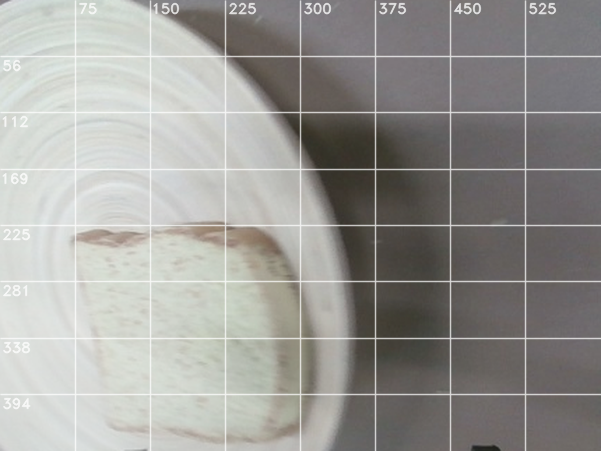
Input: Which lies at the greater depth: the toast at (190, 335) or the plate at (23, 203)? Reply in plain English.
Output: I think the plate.
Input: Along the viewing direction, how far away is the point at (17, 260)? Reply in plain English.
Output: About 34.6 centimeters from the camera.
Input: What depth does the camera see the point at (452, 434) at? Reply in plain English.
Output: Its depth is about 25.5 centimeters.
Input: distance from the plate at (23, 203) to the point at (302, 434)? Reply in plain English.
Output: My estimate is 21.5 centimeters.
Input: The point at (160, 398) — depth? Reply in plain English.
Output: Somewhere near 29.0 centimeters.
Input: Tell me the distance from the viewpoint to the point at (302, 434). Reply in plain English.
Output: The point at (302, 434) sits about 25.0 centimeters away.
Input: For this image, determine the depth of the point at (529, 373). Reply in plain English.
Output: Maybe 23.2 centimeters.
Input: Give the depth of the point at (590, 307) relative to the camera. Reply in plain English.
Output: It's roughly 21.5 centimeters from the lens.
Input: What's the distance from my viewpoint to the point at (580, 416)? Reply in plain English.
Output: The point at (580, 416) sits about 22.4 centimeters away.
